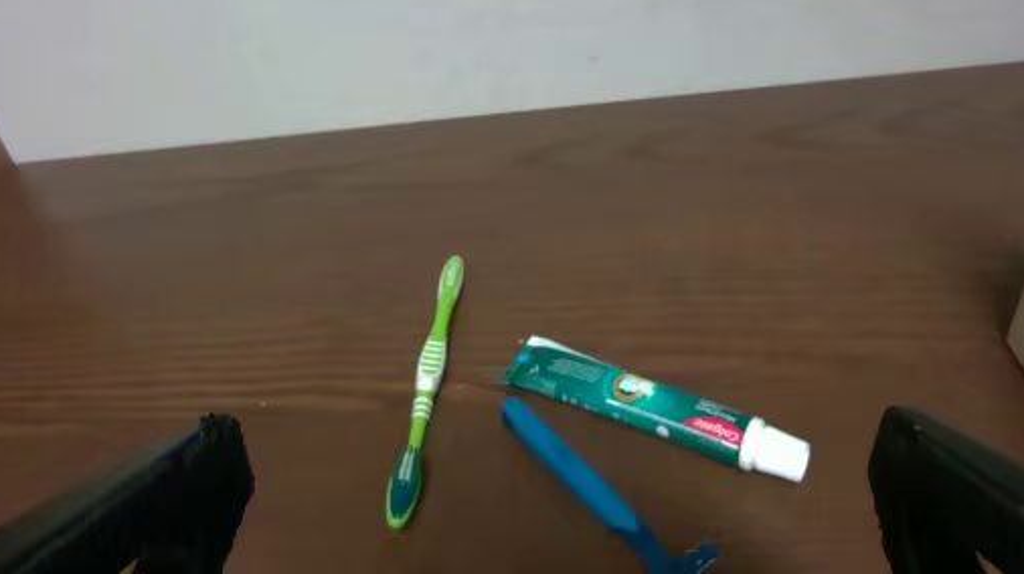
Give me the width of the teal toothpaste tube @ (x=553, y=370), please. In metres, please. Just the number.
0.022
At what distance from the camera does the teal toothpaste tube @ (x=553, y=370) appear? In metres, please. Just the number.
0.316
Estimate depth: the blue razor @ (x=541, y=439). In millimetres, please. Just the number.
281
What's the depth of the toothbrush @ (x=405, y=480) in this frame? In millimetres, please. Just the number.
275
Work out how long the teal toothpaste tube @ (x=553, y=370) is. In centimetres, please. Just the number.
14.0
